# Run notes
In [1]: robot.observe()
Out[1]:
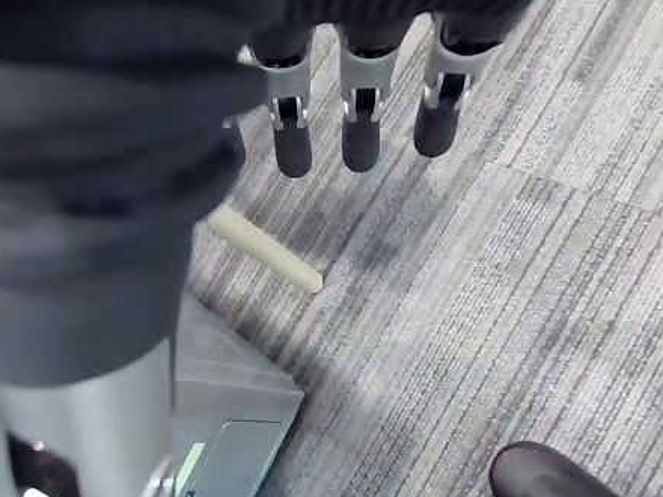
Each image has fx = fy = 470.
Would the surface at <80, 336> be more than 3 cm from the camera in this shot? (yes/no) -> Yes.
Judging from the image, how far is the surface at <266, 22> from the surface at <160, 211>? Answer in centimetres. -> 2.7 cm.
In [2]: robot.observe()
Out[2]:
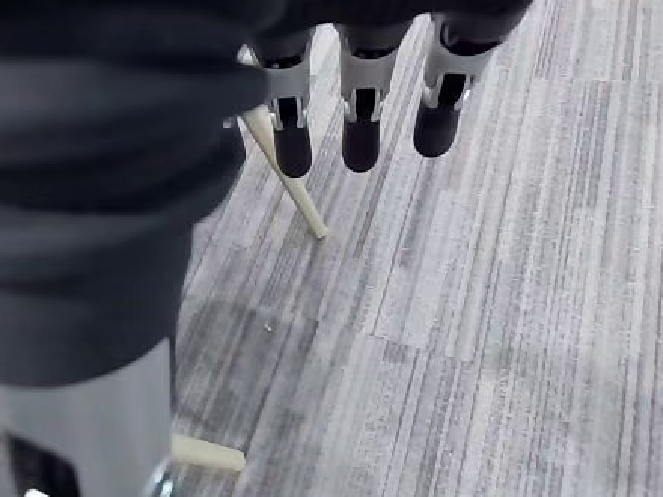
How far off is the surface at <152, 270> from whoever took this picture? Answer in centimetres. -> 6.1 cm.
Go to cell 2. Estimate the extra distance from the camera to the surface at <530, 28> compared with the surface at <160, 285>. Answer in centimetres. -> 69.3 cm.
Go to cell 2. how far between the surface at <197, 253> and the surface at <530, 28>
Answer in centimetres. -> 61.3 cm.
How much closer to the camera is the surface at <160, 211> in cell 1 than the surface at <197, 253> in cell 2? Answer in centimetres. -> 63.9 cm.
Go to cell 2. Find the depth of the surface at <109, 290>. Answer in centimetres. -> 5.8 cm.
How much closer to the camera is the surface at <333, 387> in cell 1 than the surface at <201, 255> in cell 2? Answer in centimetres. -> 24.7 cm.
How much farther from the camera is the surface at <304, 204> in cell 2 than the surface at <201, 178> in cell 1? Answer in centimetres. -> 53.1 cm.
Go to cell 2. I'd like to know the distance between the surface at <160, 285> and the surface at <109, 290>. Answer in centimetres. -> 0.7 cm.
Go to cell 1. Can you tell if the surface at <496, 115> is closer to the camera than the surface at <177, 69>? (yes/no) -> No.
